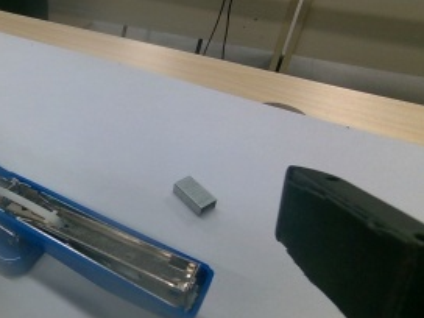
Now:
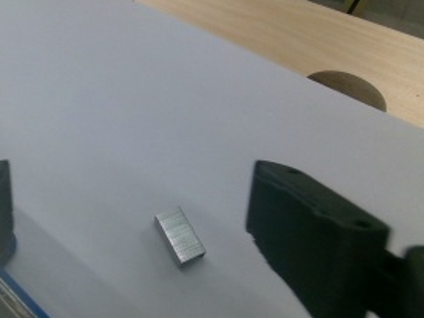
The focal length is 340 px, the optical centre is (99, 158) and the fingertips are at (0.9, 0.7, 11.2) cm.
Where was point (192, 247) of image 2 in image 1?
[206, 198]
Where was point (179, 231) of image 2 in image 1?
[194, 190]
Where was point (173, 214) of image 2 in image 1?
[187, 181]
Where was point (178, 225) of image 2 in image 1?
[192, 186]
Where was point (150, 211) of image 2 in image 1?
[168, 183]
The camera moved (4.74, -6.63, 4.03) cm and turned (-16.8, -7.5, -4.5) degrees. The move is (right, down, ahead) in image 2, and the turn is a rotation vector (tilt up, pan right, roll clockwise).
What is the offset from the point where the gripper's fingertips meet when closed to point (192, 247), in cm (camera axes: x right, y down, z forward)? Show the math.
Same point in image 1: (206, 198)
Lens distortion: small
With the camera's turn undone = (206, 198) rotated by (16.8, 7.5, 4.5) degrees = (259, 108)
Parallax in y = 108 − 247 = -139 px
Pixels from centre = 108 − 158 = -50 px
Depth = (focal length × move down − pixels from centre × move ahead) / parallax = (340 × (-6.63) − (-50) × 4.03) / (-139) = (-2254.2 − (-201.5)) / (-139) = -2052.7 / (-139) = 14.8 cm
Right of the camera = (x − centre x) × depth / focal length = (192 − 99) × 14.8 / 340 = 4.0 cm
Down from the camera = (y − centre y) × depth / focal length = (247 − 158) × 14.8 / 340 = 3.9 cm
From the fingertips = (right, down, depth) − fingertips = (4.0, 3.9, 14.8) − (0.9, 0.7, 11.2) = (3.1, 3.2, 3.6) cm
Is that point where the fingertips would close? no
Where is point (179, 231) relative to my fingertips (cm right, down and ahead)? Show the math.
Same point in image 1: (194, 190)
Lens distortion: small
With the camera's turn undone = (194, 190) rotated by (16.8, 7.5, 4.5) degrees = (247, 98)
Parallax in y = 98 − 231 = -133 px
Pixels from centre = 98 − 158 = -60 px
Depth = (focal length × move down − pixels from centre × move ahead) / parallax = (340 × (-6.63) − (-60) × 4.03) / (-133) = (-2254.2 − (-241.8)) / (-133) = -2012.4 / (-133) = 15.1 cm
Right of the camera = (x − centre x) × depth / focal length = (179 − 99) × 15.1 / 340 = 3.6 cm
Down from the camera = (y − centre y) × depth / focal length = (231 − 158) × 15.1 / 340 = 3.2 cm
From the fingertips = (right, down, depth) − fingertips = (3.6, 3.2, 15.1) − (0.9, 0.7, 11.2) = (2.7, 2.5, 3.9) cm
Is that point where the fingertips would close? no
